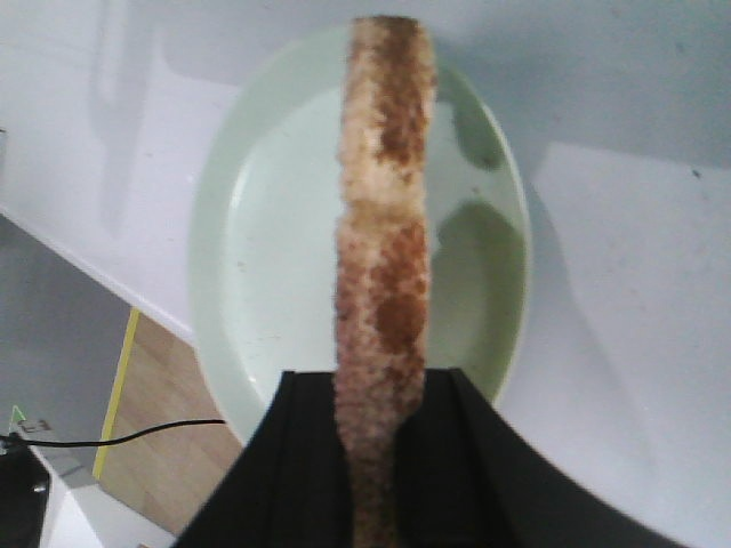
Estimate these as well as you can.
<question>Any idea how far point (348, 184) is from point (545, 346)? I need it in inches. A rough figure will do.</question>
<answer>Looks like 5 in.</answer>
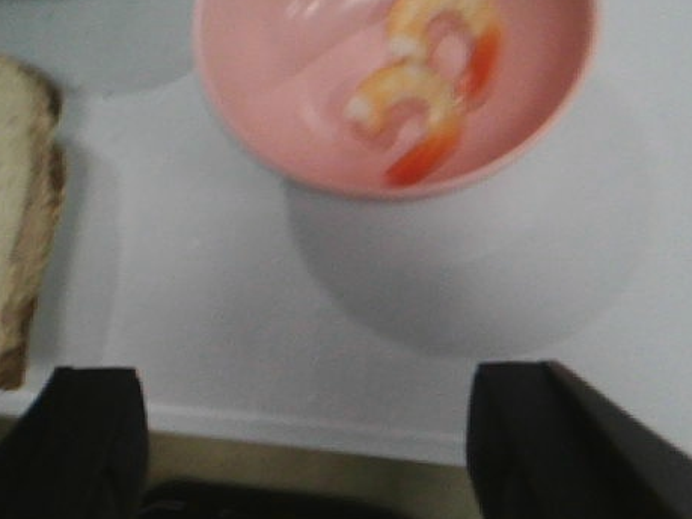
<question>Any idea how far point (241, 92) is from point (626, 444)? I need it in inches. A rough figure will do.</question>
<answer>Looks like 8 in.</answer>
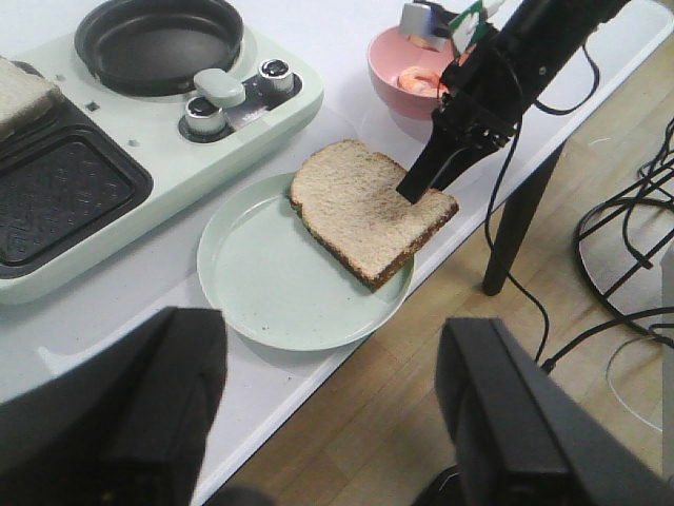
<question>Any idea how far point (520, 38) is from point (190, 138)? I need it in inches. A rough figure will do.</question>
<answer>Looks like 11 in.</answer>
